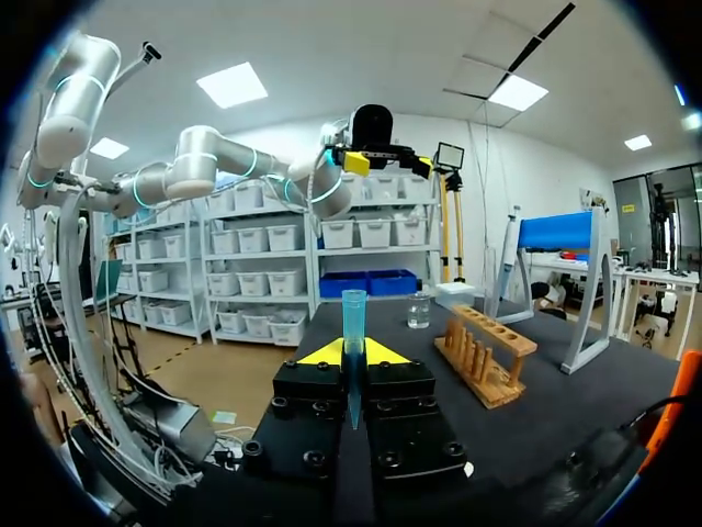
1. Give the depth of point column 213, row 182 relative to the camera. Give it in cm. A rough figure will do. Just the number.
49
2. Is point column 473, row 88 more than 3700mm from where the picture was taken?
No
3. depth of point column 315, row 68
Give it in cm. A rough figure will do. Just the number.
161
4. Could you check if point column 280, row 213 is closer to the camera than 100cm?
No
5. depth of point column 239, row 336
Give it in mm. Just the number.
2055
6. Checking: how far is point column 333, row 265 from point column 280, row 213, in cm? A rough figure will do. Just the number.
81
